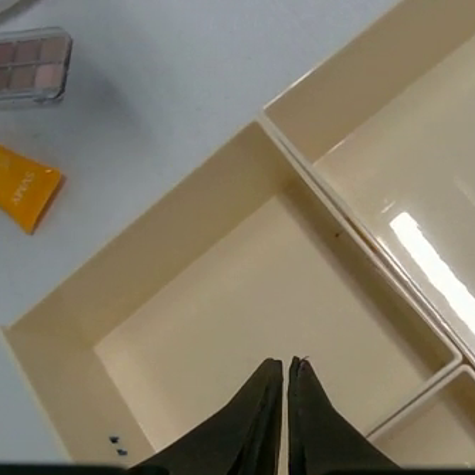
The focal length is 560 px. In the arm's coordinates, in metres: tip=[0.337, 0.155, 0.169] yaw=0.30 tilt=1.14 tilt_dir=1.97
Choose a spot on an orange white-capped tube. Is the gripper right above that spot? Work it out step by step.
Orange white-capped tube: pixel (23, 186)
Going straight down, the gripper lands at: (358, 409)
Gap right in the picture ≈ -0.217 m
Gap up in the picture ≈ 0.145 m
Picture right, in the arm's axes = (cos(yaw), sin(yaw)) = (cos(0.30), sin(0.30)) = (0.955, 0.296)
Picture up, in the arm's axes = (-sin(yaw), cos(yaw)) = (-0.296, 0.955)
Move = gap right × picture right + gap up × picture up = -0.217 × (0.955, 0.296) + 0.145 × (-0.296, 0.955) = (-0.250, 0.074) m
Goal = tip + move = (0.337, 0.155) + (-0.250, 0.074) = (0.087, 0.229) m
Distance to move = √((-0.250)² + 0.074²) = 0.261 m
Lined up (within 0.02 m)? 0.261 ≥ 0.02, so no
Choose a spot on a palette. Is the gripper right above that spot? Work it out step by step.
Palette: pixel (17, 65)
Going straight down, the gripper lands at: (358, 409)
Gap right in the picture ≈ -0.241 m
Gap up in the picture ≈ 0.244 m
Picture right, in the arm's axes = (cos(yaw), sin(yaw)) = (cos(0.30), sin(0.30)) = (0.955, 0.296)
Picture up, in the arm's axes = (-sin(yaw), cos(yaw)) = (-0.296, 0.955)
Move = gap right × picture right + gap up × picture up = -0.241 × (0.955, 0.296) + 0.244 × (-0.296, 0.955) = (-0.302, 0.162) m
Goal = tip + move = (0.337, 0.155) + (-0.302, 0.162) = (0.035, 0.317) m
Distance to move = √((-0.302)² + 0.162²) = 0.343 m
Lined up (within 0.02 m)? 0.343 ≥ 0.02, so no
